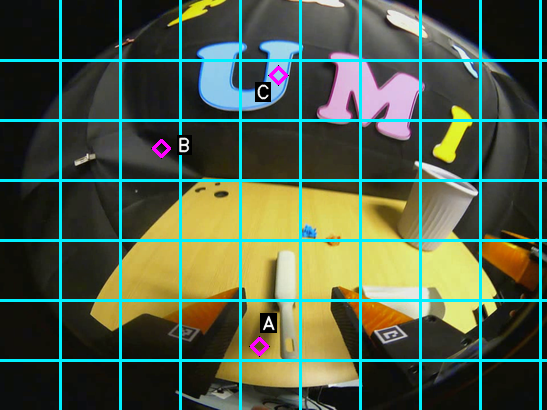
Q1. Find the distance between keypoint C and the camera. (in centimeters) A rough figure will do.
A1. ~42 cm

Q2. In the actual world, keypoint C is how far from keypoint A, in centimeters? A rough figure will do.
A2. ~73 cm

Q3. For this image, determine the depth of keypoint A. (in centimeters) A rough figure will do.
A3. ~20 cm

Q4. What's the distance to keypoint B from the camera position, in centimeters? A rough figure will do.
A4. ~63 cm

